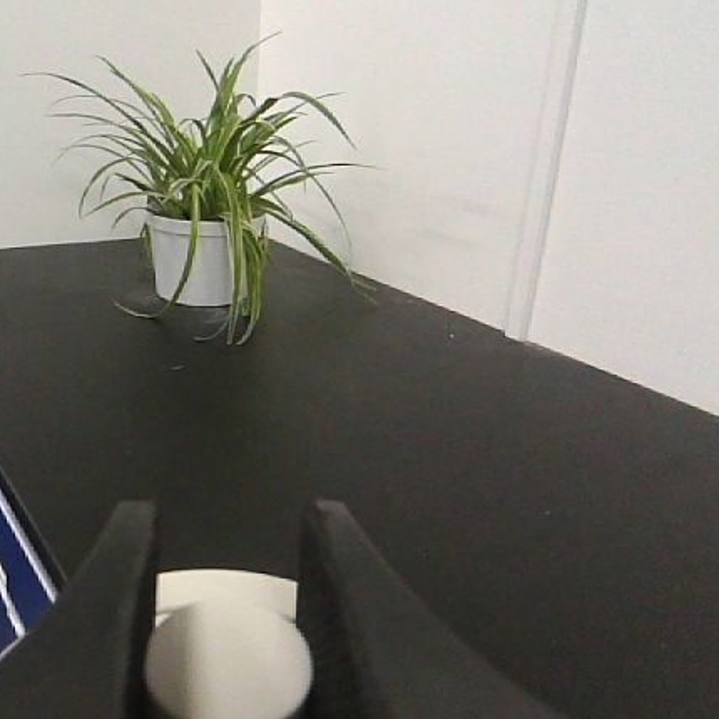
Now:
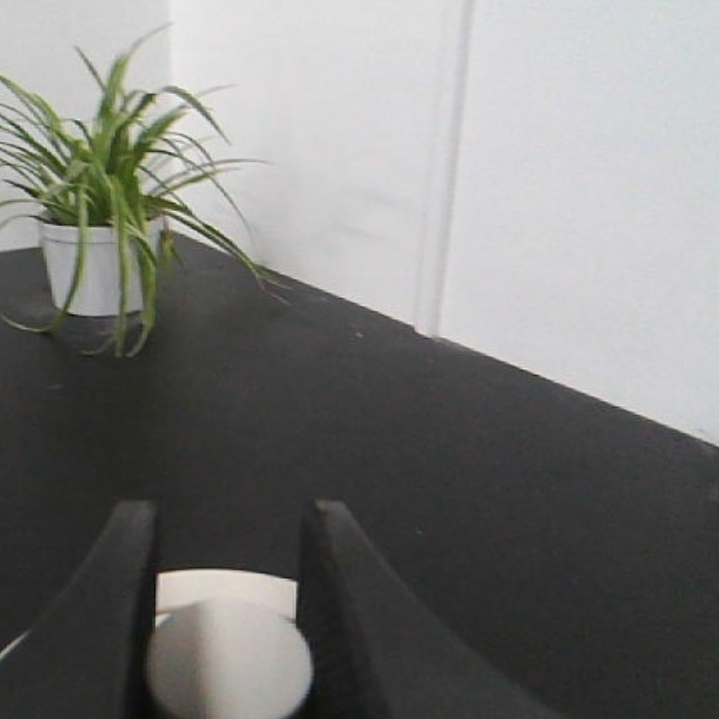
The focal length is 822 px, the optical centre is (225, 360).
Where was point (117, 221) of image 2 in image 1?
[232, 216]
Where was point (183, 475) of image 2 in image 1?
[310, 454]
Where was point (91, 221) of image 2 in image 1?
[202, 215]
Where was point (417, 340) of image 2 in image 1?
[507, 343]
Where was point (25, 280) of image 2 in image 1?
[125, 269]
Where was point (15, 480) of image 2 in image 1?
[162, 449]
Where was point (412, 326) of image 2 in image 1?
[501, 331]
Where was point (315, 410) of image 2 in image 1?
[421, 403]
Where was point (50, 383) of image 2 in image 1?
[173, 365]
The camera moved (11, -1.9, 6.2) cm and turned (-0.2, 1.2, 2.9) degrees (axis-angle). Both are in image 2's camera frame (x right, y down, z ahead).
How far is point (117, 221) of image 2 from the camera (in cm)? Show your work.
In image 1: (232, 216)
Lens distortion: small
With the camera's turn undone = (232, 216) rotated by (0.2, -1.2, -2.9) degrees = (207, 213)
Parallax in x = 207 − 117 = 90 px
Pixels from centre = 207 − 225 = -18 px
Depth = (focal length × move right − pixels from centre × move ahead) ÷ parallax = (822 × 11 − (-18) × 6.2) ÷ 90 = (9042 − (-111.6)) ÷ 90 = 9153.6 ÷ 90 = 101.7 cm
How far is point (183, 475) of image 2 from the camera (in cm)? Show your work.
In image 1: (310, 454)
Lens distortion: small
With the camera's turn undone = (310, 454) rotated by (0.2, -1.2, -2.9) degrees = (297, 447)
Parallax in x = 297 − 183 = 114 px
Pixels from centre = 297 − 225 = 72 px
Depth = (focal length × move right − pixels from centre × move ahead) ÷ parallax = (822 × 11 − 72 × 6.2) ÷ 114 = (9042 − 446.4) ÷ 114 = 8595.6 ÷ 114 = 75.4 cm
